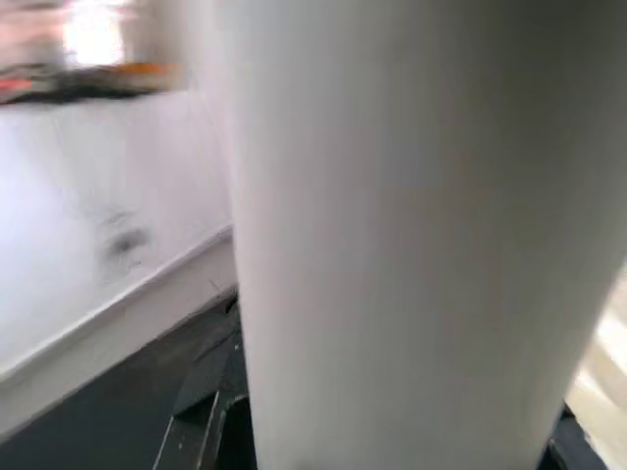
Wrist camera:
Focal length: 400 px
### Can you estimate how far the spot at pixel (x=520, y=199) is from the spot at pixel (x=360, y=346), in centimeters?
Best guess: 2.6 centimeters.

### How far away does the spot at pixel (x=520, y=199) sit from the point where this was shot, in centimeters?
That's 4.2 centimeters.

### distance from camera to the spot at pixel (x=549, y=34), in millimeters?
Looks like 37 millimeters.

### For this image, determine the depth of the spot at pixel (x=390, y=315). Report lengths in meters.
I'd estimate 0.047 meters.

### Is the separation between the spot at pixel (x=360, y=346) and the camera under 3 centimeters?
No

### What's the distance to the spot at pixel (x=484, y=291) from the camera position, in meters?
It's 0.046 meters away.

